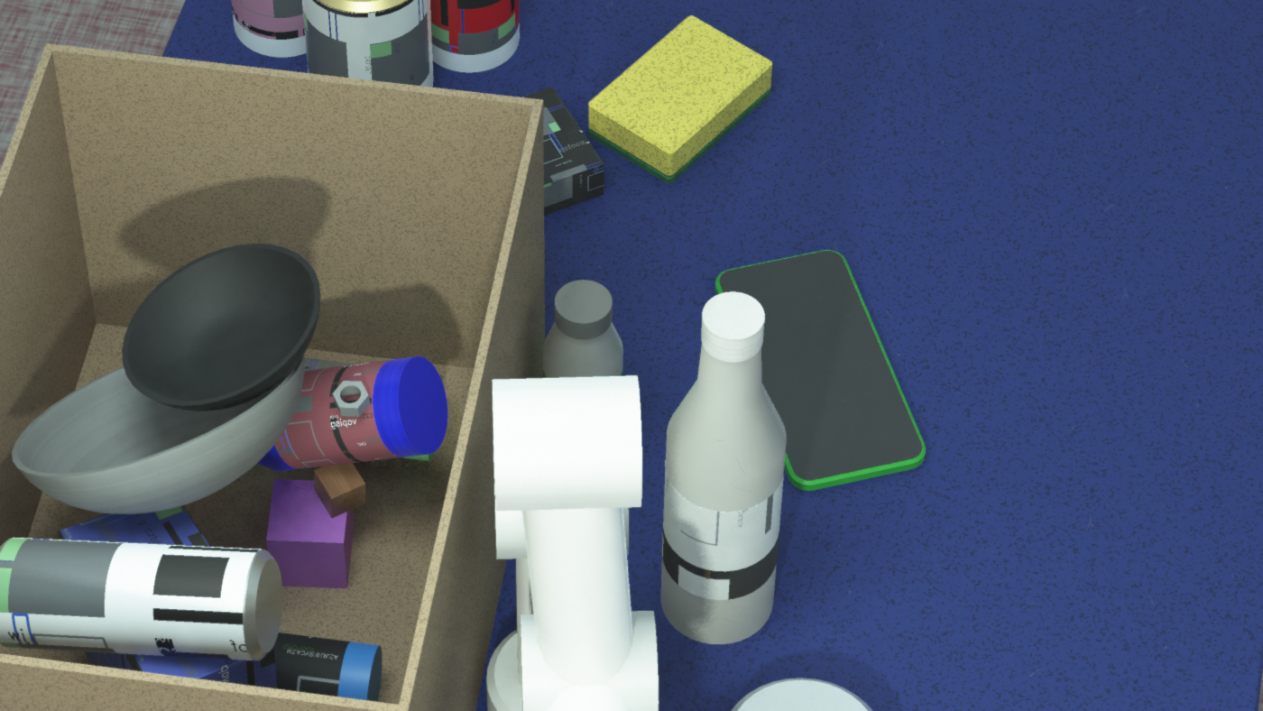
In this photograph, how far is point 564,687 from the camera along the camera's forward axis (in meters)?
1.578

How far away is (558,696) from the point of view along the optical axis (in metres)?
1.578

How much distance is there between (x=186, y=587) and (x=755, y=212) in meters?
0.514

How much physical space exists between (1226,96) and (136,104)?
2.218 ft

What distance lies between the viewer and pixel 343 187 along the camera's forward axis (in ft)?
5.956

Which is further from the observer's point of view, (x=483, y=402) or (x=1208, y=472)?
(x=1208, y=472)

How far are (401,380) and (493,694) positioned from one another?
0.545ft

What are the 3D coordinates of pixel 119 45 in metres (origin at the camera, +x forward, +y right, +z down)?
(2.968, -0.443, -0.268)

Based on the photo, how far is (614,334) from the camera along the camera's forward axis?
180.4 cm

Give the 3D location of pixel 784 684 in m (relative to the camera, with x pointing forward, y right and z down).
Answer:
(1.744, 0.078, 0.167)

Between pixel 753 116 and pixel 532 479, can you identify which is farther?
pixel 753 116

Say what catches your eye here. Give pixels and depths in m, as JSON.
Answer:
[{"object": "bowl", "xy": [142, 430], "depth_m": 1.769}, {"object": "cube", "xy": [339, 488], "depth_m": 1.785}]

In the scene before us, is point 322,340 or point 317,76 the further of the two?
point 322,340

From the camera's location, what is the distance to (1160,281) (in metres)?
1.970

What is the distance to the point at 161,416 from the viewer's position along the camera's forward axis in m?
1.773

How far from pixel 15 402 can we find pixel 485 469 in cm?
26.4

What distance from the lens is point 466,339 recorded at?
189.8 cm

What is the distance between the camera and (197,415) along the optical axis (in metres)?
1.770
